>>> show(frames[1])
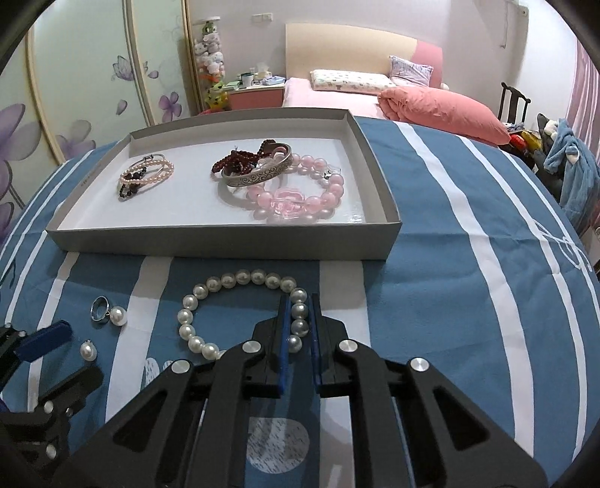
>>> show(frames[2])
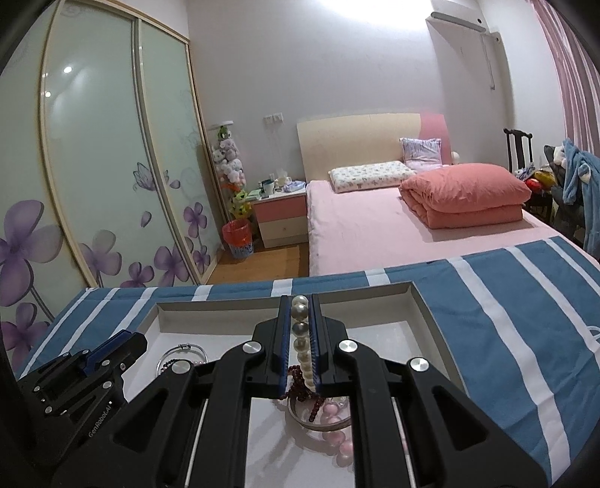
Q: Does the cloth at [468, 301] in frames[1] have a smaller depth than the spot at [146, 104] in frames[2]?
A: Yes.
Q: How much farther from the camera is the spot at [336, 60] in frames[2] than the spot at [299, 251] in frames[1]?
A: 56.4 in.
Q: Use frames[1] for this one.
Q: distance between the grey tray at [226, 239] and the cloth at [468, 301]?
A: 6.4 in.
